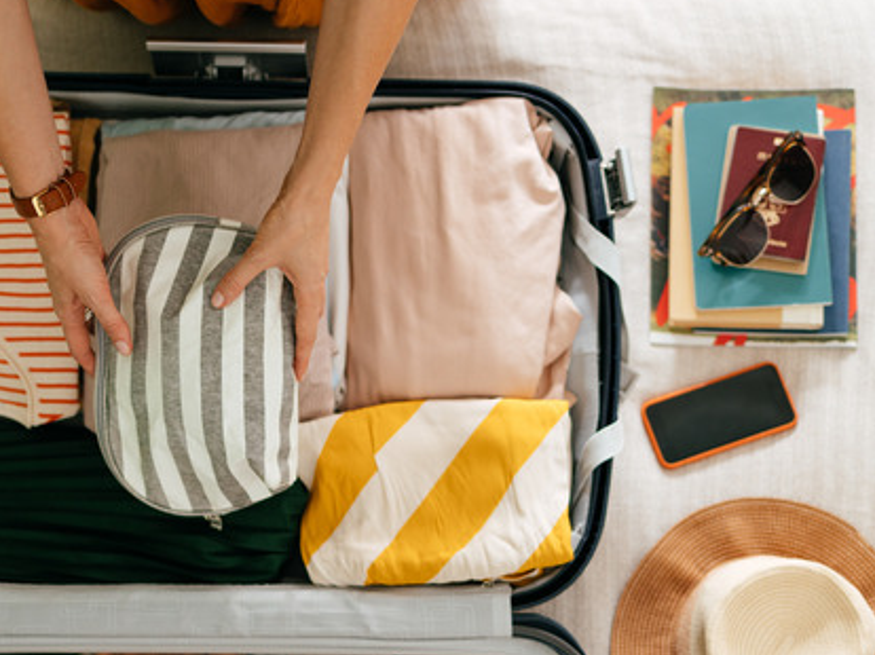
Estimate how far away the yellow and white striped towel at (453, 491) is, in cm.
97.9
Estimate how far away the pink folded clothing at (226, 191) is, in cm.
102.6
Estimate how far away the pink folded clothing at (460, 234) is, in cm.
102.8
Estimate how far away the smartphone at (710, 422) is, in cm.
115.9
